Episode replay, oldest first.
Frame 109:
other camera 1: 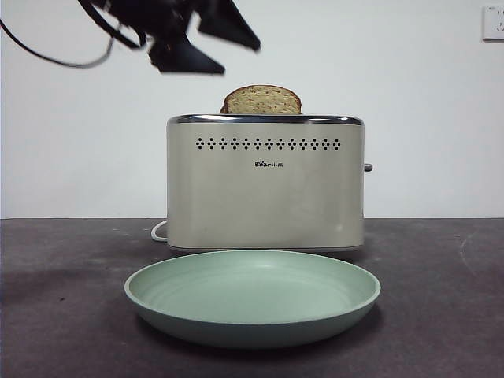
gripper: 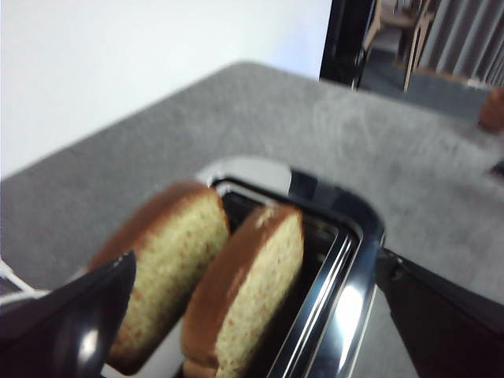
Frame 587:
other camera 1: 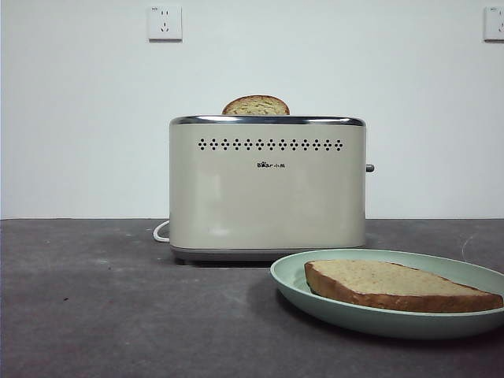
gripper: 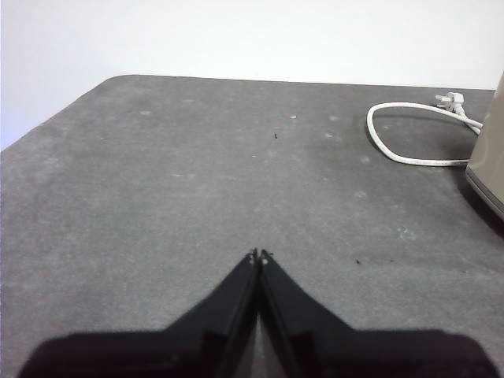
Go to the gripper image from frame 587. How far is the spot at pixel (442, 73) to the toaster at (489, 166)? approx. 484 millimeters
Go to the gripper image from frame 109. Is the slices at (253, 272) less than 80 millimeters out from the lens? no
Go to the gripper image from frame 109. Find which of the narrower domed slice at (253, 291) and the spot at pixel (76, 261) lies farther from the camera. the spot at pixel (76, 261)
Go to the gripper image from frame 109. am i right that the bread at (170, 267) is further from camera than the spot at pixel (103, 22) no
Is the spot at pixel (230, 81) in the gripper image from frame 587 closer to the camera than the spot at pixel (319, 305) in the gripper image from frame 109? no
